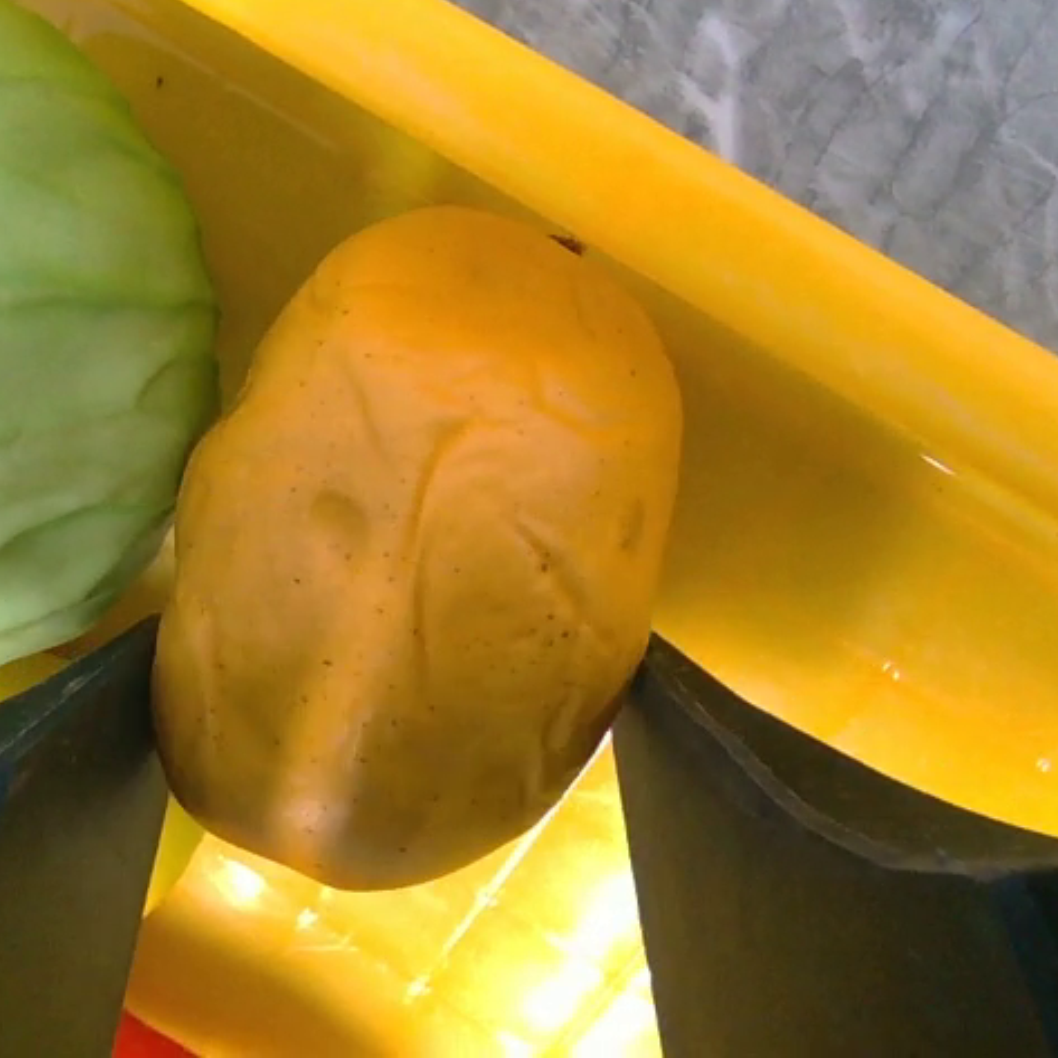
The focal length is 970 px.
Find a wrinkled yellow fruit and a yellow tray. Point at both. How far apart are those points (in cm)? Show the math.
Wrinkled yellow fruit: pixel (432, 475), depth ≈ 10.3 cm
Yellow tray: pixel (1012, 589), depth ≈ 14.5 cm
Difference in the image plane ≈ 8.9 cm
Depth difference = 14.5 - 10.3 = 4.2 cm
Straight-line distance = √(difference in the image plane² + depth difference²) = √(8.9² + 4.2²) = 9.8 cm
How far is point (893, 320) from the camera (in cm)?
8.5
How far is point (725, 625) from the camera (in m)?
0.158
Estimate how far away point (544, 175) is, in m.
0.089
